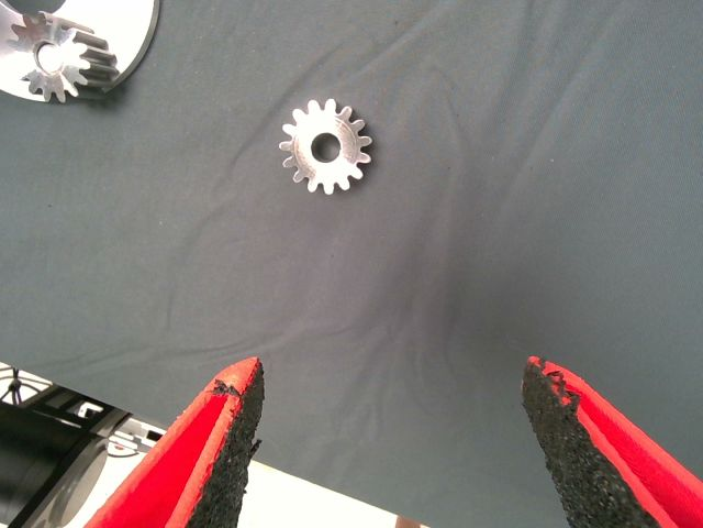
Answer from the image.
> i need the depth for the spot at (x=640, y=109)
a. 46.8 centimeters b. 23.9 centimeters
b
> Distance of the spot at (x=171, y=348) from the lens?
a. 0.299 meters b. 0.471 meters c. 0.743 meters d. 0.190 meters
a
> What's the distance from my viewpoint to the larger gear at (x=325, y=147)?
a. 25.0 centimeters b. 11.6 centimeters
a
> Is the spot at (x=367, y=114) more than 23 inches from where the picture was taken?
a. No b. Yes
a
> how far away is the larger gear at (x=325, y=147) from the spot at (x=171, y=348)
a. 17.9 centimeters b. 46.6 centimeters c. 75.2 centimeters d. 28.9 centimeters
a
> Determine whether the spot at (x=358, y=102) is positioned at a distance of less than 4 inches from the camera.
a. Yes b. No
b
